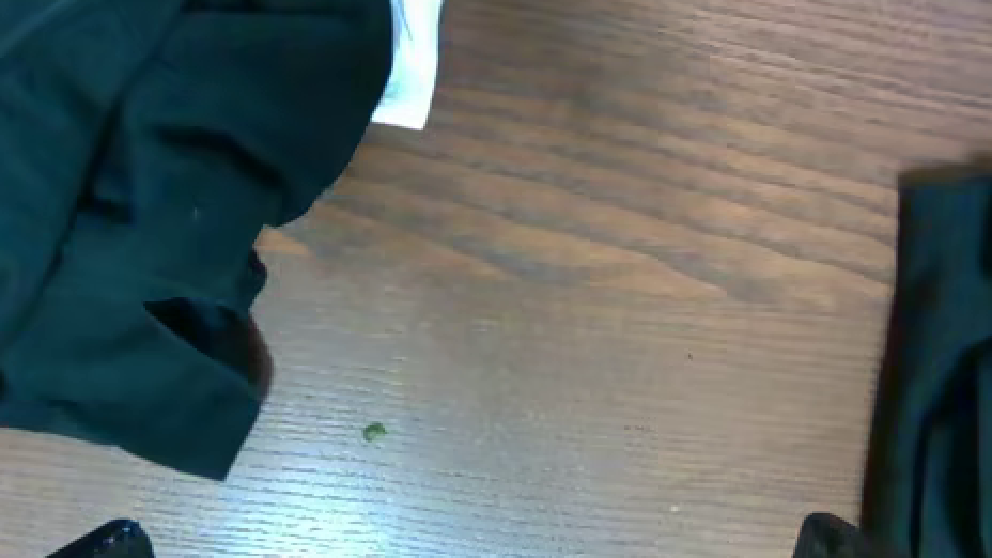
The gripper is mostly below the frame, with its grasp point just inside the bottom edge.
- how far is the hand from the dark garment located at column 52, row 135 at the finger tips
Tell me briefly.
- Around 18.1 cm, I'd say.
